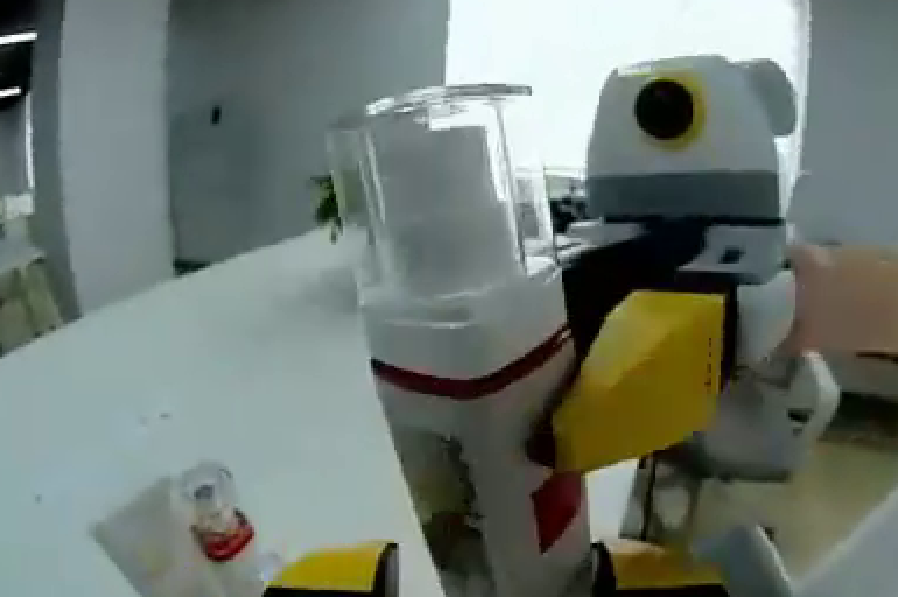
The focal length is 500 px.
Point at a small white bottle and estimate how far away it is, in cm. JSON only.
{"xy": [449, 227], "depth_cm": 6.2}
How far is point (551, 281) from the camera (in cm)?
7.1
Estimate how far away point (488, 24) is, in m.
2.040
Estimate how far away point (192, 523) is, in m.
0.245
